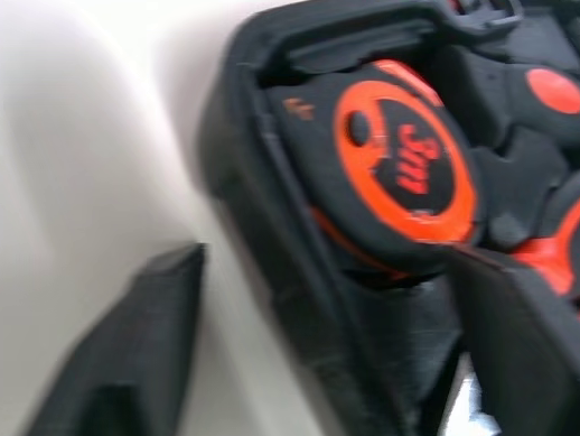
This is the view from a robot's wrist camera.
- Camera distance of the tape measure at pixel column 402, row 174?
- The depth is 10.9 centimetres.
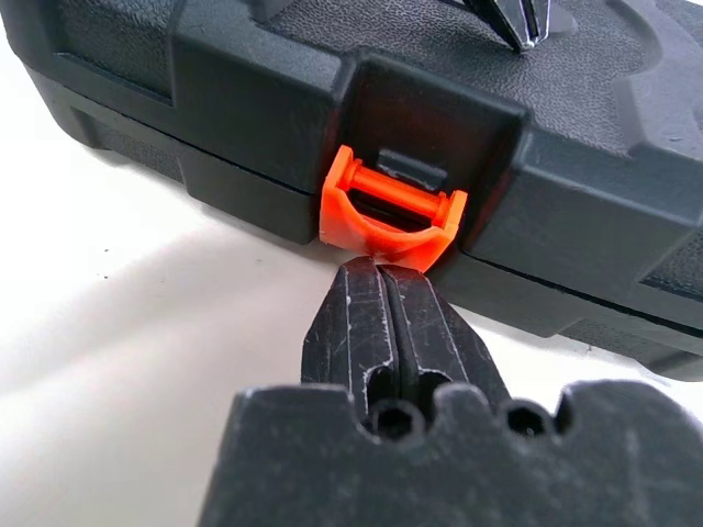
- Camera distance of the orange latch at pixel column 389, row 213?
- The depth is 8.9 centimetres.
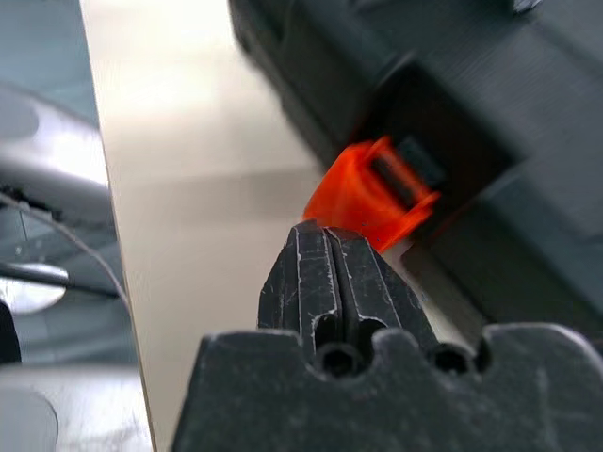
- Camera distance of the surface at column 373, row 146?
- The depth is 10.4 centimetres.
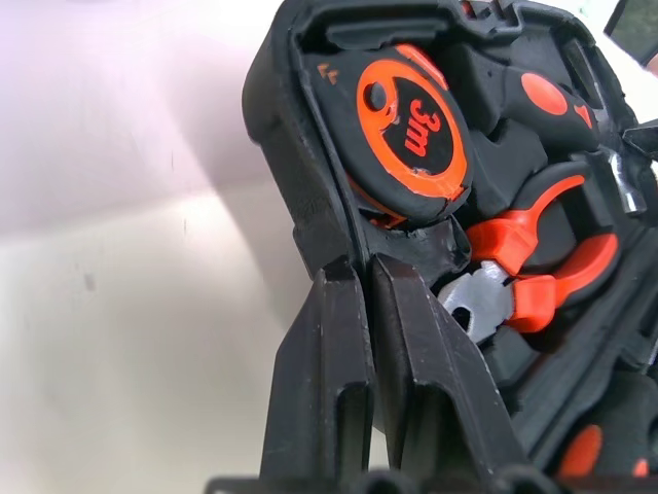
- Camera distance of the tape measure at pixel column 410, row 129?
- The depth is 11.4 centimetres.
